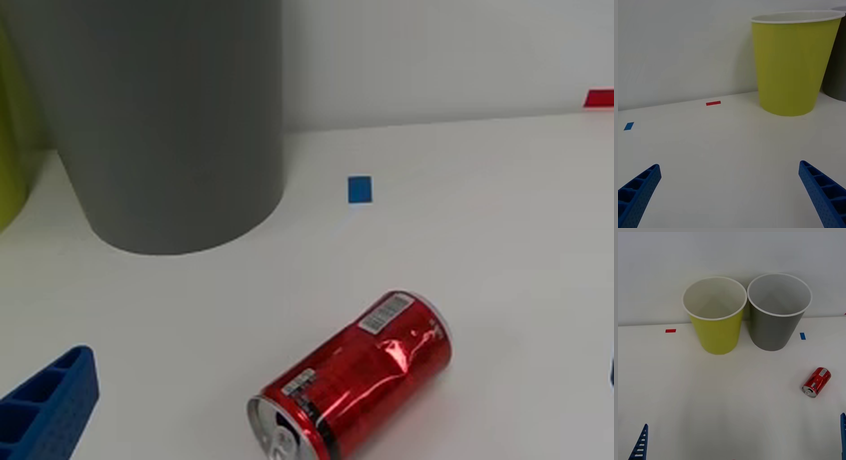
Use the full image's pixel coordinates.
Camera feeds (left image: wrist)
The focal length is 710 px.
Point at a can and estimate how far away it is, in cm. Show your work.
Location: (352, 387)
Edge pixels: (316, 349), (386, 421)
Apparent size = √((386 - 316)² + (421 - 349)²) = 100 px
Actual size ≈ 4.9 cm
Distance from the camera = focal length × actual size / apparent size = 710 × 4.9 / 100 = 34.8 cm
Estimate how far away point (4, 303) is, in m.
0.47
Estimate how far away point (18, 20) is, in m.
0.41
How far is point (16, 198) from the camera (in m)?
0.55
